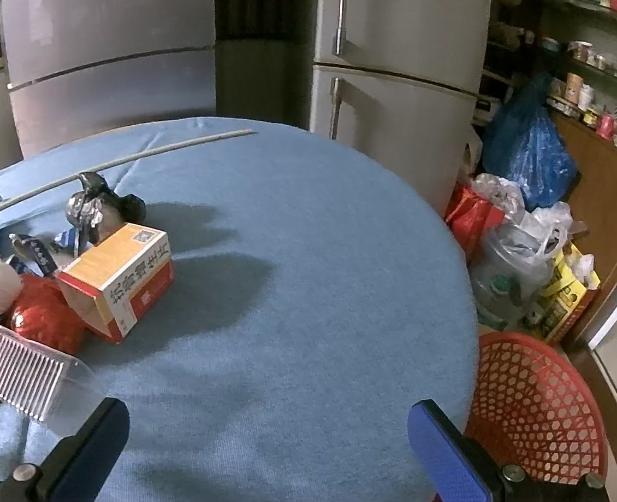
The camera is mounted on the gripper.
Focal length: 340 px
<question>Work out how far the point at (306,222) is from the camera's viewpoint. Use m. Round it. Number only.</question>
<answer>0.36</answer>
<question>Compared with the point at (457,65), is the point at (189,367) farther from the camera?</question>
<answer>Nope.</answer>
<question>How far is it from the point at (181,462) over to the point at (306,222) (m)? Round it. Number only.</question>
<answer>0.26</answer>
<question>Do you think the point at (141,290) or the point at (4,135) is closer to the camera?</question>
<answer>point at (141,290)</answer>
<question>depth of the point at (391,126)
Use m. Round it. Number only.</question>
<answer>0.88</answer>
<question>Guess how far the point at (181,462) is from the lens. Use m. Round it. Number only.</question>
<answer>0.15</answer>
